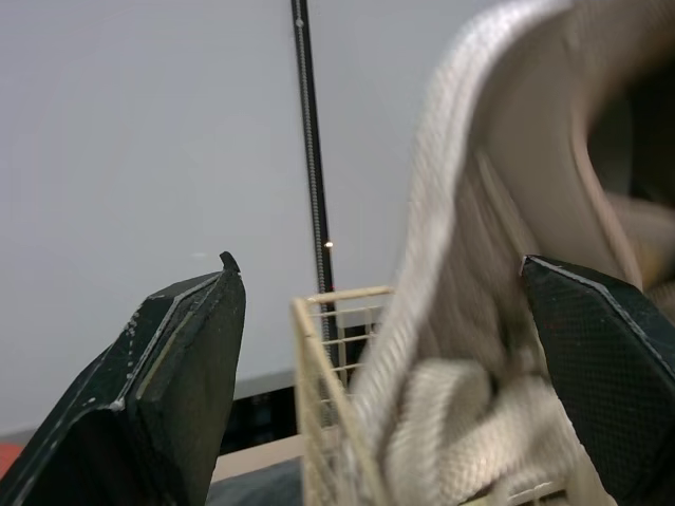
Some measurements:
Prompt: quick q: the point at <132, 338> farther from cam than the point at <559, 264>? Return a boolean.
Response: false

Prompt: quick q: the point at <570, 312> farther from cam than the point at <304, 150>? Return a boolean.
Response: false

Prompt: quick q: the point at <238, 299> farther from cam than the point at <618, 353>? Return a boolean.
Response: true

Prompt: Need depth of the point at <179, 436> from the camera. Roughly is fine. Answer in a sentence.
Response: The z-distance from the camera to the point at <179, 436> is 6 cm.

